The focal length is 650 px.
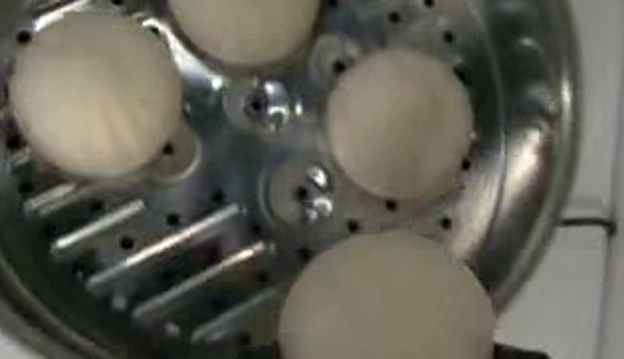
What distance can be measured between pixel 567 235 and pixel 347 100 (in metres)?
0.28

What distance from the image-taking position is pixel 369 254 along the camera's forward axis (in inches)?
9.02

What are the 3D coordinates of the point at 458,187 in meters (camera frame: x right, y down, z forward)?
(0.077, 0.004, 0.335)

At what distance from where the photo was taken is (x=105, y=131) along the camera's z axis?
0.945ft

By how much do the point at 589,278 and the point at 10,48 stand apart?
17.12 inches

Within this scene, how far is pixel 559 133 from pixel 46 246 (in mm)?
244

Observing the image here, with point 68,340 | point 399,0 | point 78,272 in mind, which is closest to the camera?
point 68,340

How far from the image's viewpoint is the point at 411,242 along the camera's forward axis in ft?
0.76

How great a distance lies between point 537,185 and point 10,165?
0.25 meters

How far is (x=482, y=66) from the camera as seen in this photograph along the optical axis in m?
0.34

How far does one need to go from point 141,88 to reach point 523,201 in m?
0.18

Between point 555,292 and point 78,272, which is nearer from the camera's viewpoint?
point 78,272

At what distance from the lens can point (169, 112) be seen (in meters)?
0.31

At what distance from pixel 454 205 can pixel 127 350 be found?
173mm

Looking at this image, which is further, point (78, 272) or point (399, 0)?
point (399, 0)

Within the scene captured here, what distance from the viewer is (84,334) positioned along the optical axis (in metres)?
0.29

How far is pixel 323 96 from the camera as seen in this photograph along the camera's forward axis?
34.6cm

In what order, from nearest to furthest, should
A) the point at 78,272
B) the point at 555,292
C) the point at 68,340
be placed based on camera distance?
the point at 68,340 → the point at 78,272 → the point at 555,292

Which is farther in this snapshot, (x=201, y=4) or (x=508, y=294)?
(x=201, y=4)

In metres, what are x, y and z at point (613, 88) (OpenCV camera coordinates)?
(0.263, -0.080, 0.552)

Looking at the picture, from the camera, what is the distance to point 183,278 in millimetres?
320

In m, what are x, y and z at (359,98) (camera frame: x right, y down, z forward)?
(0.024, -0.039, 0.317)

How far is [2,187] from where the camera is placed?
31.5 cm
